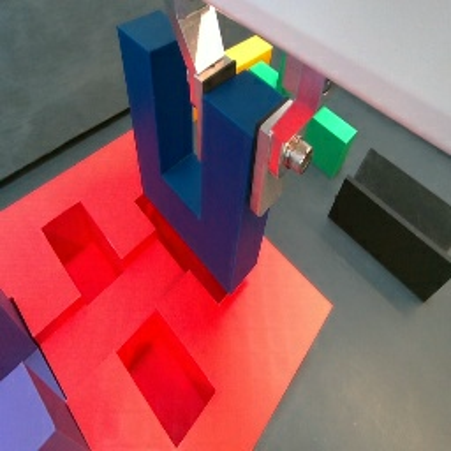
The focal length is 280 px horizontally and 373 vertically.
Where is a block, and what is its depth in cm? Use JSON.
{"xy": [402, 224], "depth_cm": 27.1}
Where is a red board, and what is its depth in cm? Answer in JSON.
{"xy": [143, 356], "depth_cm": 22.6}
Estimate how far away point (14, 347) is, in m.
0.17
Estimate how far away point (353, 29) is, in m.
0.06
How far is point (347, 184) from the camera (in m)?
0.30
